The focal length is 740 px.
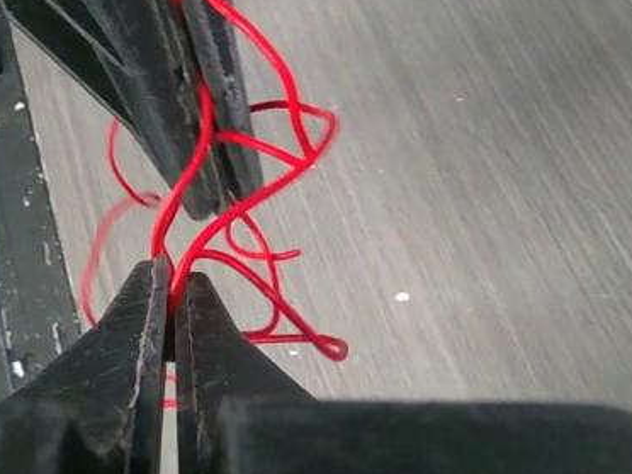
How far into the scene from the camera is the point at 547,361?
1.087 ft

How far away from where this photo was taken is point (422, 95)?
0.367 metres

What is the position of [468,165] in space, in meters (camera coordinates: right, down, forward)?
(0.068, -0.033, 0.354)

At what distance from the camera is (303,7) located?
40.0 cm

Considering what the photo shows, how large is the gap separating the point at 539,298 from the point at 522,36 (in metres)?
0.119

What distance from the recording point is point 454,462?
35 mm

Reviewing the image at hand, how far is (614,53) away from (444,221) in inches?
3.96

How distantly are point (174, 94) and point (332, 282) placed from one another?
0.234m

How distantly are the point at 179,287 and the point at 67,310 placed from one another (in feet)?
1.115

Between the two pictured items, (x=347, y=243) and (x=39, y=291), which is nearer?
(x=347, y=243)

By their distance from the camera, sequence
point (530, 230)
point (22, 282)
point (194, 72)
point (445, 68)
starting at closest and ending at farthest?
1. point (194, 72)
2. point (530, 230)
3. point (445, 68)
4. point (22, 282)

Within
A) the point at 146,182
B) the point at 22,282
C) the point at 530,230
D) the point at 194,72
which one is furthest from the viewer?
the point at 22,282

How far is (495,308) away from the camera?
34.2 centimetres

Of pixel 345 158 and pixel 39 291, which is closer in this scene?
pixel 345 158

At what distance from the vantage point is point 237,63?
153 mm

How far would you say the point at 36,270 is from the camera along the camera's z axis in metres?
0.453

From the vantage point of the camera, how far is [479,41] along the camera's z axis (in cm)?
35.9

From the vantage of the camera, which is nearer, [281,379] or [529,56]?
[281,379]

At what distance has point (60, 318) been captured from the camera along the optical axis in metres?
0.440

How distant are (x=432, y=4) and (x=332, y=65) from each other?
2.25 inches

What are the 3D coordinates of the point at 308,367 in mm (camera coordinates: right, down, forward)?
(-5, 64, 373)

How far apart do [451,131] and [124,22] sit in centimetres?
24.4

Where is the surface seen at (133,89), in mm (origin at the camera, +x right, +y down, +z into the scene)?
(-39, -32, 153)
